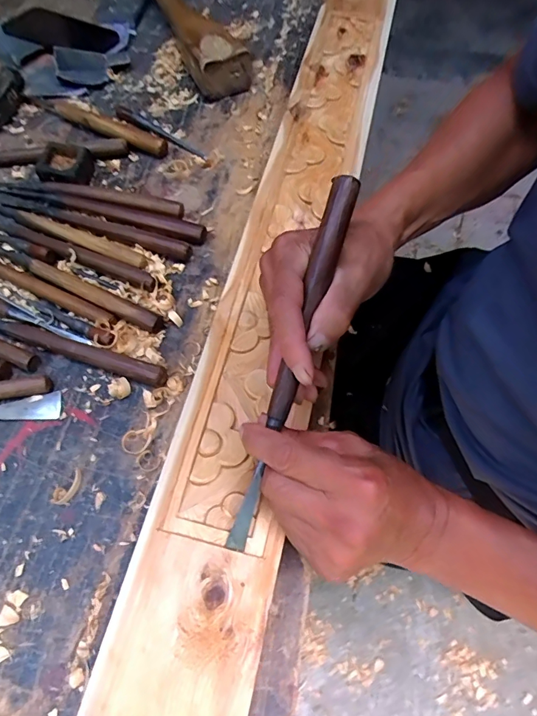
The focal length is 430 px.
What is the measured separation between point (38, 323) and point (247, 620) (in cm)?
31.6

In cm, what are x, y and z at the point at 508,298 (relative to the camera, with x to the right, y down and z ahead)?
(17.5, -4.2, 32.4)

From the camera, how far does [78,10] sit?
0.732 m

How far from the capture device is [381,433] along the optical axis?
1.485ft

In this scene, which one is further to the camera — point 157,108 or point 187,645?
point 157,108

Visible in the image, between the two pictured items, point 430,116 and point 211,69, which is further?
point 430,116

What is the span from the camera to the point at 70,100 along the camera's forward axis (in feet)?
1.899

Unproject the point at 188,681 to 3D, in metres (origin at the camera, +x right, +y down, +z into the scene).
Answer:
(-0.047, 0.193, 0.239)

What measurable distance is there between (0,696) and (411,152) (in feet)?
5.220

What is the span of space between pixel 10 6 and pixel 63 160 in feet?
1.270

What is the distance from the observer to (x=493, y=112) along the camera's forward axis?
383 millimetres

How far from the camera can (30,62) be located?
0.615 metres

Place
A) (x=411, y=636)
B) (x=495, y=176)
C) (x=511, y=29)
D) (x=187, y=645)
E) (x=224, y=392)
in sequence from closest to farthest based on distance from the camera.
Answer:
(x=187, y=645)
(x=224, y=392)
(x=495, y=176)
(x=411, y=636)
(x=511, y=29)

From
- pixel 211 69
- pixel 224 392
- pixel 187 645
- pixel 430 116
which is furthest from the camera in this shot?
pixel 430 116

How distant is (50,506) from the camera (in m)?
0.319

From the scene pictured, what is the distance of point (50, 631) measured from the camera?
278mm

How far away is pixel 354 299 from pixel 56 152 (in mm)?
408

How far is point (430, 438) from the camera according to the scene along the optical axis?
0.404m

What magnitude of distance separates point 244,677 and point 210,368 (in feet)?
0.696

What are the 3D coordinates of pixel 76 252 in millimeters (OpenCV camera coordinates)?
(-191, -103, 424)

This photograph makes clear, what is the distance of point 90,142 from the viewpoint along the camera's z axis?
525 mm

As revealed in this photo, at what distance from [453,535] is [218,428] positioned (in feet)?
0.578

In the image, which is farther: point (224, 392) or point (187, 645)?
point (224, 392)
